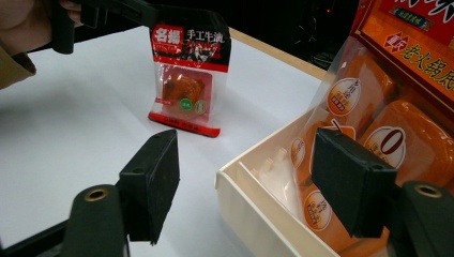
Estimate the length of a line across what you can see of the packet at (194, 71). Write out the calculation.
Real size ~ 9.6 cm
Edge pixels: (154, 66), (226, 75)
Size in pixels = sqrt((226 - 154)**2 + (75 - 66)**2) = 73 px
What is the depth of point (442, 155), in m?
0.122
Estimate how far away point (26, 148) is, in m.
0.296
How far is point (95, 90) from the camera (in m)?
0.389
